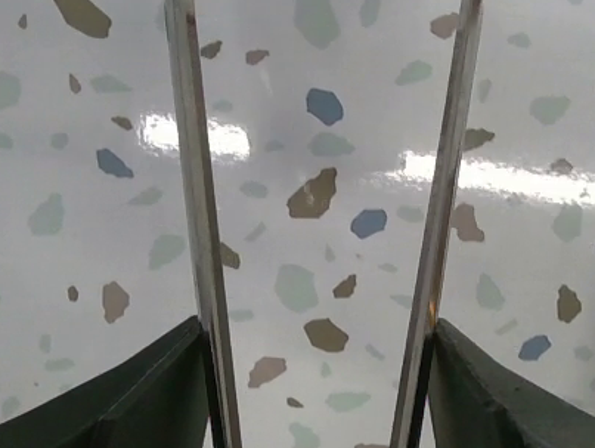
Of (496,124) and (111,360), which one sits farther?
(111,360)

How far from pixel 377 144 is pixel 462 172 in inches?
1.44

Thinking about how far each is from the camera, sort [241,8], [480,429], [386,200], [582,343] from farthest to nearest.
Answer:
1. [582,343]
2. [386,200]
3. [241,8]
4. [480,429]

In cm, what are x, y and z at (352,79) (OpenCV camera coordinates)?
(2.1, -5.4, 21.6)

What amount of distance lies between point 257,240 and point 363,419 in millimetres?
106

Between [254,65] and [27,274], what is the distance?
0.439 ft

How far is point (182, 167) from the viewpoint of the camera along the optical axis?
0.233 meters

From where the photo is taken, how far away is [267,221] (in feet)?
0.786

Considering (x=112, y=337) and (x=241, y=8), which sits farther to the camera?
(x=112, y=337)

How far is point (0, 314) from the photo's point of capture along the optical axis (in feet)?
0.868

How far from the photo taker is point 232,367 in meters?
0.267

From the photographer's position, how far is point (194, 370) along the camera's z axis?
12.7 cm

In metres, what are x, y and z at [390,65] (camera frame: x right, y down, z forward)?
(0.035, -0.059, 0.213)

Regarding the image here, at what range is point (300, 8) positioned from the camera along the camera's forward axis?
0.680 ft

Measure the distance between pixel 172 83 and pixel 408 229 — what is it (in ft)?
0.358

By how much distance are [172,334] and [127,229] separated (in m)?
0.124

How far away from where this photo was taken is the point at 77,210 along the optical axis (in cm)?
24.3

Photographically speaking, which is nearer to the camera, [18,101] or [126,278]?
[18,101]

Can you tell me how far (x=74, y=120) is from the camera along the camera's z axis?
22.9 cm

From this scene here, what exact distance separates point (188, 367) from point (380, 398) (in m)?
0.170

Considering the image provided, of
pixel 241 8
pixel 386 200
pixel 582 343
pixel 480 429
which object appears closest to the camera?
pixel 480 429

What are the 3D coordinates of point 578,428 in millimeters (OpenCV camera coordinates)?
(39, 28, 76)

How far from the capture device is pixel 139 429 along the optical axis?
0.094 meters
